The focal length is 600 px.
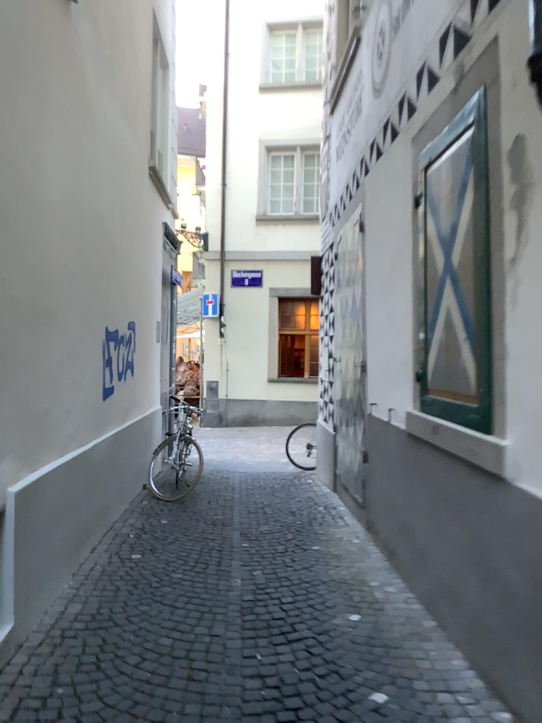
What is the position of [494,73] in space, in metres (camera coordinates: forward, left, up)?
(2.38, -0.89, 1.12)

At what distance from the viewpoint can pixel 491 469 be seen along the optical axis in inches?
100.0

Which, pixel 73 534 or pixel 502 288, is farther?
pixel 73 534

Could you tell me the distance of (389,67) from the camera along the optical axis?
160 inches

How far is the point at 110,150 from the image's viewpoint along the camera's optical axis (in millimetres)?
4758

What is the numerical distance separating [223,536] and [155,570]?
2.89 feet

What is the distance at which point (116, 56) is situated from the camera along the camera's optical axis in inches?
185

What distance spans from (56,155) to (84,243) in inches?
30.6

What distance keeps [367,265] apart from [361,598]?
253cm

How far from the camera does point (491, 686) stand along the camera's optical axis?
2.45 metres

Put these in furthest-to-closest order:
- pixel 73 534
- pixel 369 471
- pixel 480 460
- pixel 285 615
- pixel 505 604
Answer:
pixel 369 471 > pixel 73 534 > pixel 285 615 > pixel 480 460 > pixel 505 604

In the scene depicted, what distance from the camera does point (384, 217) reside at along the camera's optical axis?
14.0ft

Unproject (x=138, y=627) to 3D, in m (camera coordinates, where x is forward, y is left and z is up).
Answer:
(3.04, 0.67, -1.39)

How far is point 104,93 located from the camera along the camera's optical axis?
450 cm

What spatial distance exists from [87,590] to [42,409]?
1116mm

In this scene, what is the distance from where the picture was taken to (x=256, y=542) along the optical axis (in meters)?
4.54

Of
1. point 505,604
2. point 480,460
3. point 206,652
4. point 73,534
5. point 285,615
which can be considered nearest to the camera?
point 505,604

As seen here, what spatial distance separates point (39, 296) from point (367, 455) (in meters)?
2.91

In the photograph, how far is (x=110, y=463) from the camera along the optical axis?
4.78 metres

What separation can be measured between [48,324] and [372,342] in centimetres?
248

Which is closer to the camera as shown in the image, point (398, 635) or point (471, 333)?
point (471, 333)

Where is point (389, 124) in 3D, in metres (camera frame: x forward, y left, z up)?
(4.05, -0.81, 1.55)
